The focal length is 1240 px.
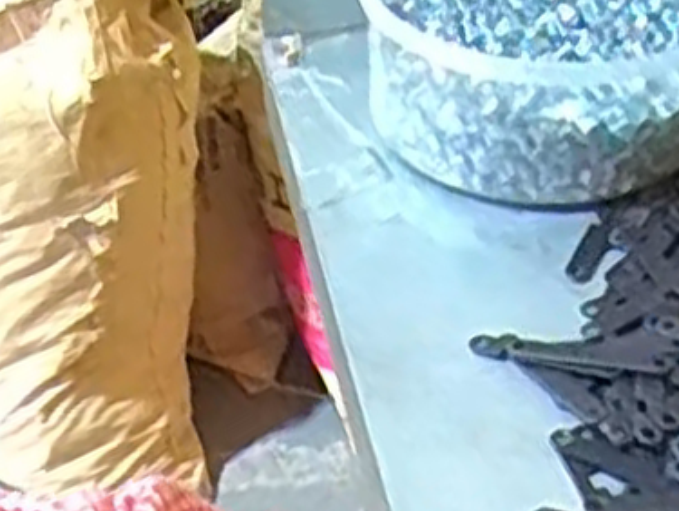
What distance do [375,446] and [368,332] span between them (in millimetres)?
55

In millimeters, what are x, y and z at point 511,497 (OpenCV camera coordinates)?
(52, 74, 390)

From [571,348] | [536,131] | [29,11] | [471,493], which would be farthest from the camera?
[29,11]

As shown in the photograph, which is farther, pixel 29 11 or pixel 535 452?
pixel 29 11

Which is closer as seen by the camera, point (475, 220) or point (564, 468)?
point (564, 468)

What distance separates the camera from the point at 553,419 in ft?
1.36

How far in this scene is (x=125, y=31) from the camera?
1.25 meters

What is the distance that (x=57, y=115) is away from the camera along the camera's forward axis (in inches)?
46.37

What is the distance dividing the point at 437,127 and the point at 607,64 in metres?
0.07

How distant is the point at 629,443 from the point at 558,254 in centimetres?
10.1

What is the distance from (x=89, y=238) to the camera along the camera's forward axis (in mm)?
1238

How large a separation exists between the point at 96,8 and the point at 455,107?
766 mm

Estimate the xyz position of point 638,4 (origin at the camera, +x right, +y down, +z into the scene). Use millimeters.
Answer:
(122, -104, 533)

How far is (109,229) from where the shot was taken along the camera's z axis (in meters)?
1.25

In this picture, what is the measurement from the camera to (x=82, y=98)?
1.18 metres

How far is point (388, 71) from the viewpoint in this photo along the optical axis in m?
0.51

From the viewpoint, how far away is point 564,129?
490mm

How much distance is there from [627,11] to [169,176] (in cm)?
79.5

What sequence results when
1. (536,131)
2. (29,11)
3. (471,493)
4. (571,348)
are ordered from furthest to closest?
(29,11) > (536,131) > (571,348) > (471,493)

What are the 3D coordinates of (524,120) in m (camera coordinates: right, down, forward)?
(0.070, -0.052, 0.489)

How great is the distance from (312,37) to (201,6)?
3.219 feet

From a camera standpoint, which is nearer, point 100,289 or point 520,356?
point 520,356

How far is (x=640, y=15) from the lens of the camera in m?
0.53
